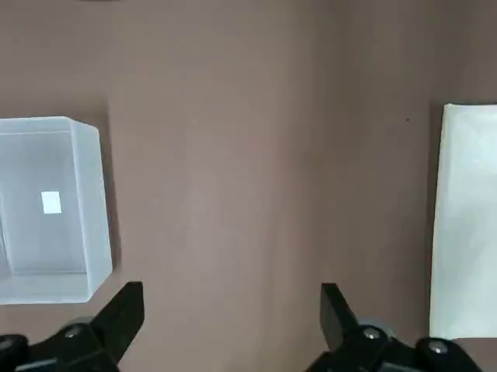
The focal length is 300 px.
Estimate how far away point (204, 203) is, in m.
0.607
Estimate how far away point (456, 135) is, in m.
0.567
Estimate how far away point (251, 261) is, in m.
0.620
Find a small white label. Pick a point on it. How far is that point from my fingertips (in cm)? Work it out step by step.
Where the fingertips would meet: at (233, 287), depth ≈ 15.6 cm
Small white label: at (50, 199), depth ≈ 61.3 cm
Ahead = object depth - fingertip depth = 61.3 - 15.6 = 45.7 cm
Right of the fingertips ≈ -40.0 cm
Down from the fingertips ≈ -3.2 cm
Straight-line distance = √(ahead² + right² + down²) = √(45.7² + (-40.0)² + (-3.2)²) = 60.8 cm
